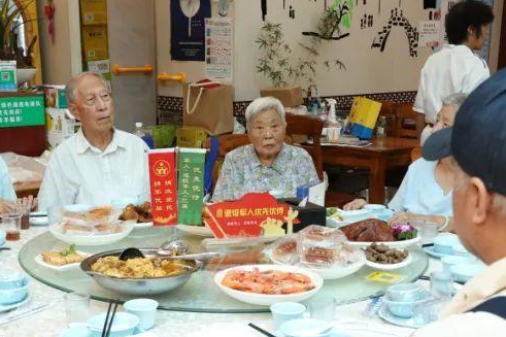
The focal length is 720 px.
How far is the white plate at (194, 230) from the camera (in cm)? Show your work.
Edge pixels: (177, 229), (212, 231)
Physical span ≈ 11.9 cm
Apparent span = √((212 − 177)² + (231 − 229)²) = 35 px
Depth = focal length × physical span / apparent span = 720 × 11.9 / 35 = 244.8 cm
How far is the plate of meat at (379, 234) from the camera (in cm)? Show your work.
Edge pixels: (341, 230), (417, 232)
Physical span ≈ 24.8 cm
Apparent span = √((417 − 341)² + (232 − 230)²) = 76 px
Depth = focal length × physical span / apparent span = 720 × 24.8 / 76 = 234.9 cm
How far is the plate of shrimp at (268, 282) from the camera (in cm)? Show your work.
Edge pixels: (215, 284), (323, 284)
Physical span ≈ 27.8 cm
Apparent span = 323 − 215 = 108 px
Depth = focal length × physical span / apparent span = 720 × 27.8 / 108 = 185.3 cm
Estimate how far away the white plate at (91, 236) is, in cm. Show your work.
Edge pixels: (48, 231), (132, 229)
Physical span ≈ 27.2 cm
Apparent span = √((132 − 48)² + (231 − 229)²) = 84 px
Depth = focal length × physical span / apparent span = 720 × 27.2 / 84 = 233.1 cm
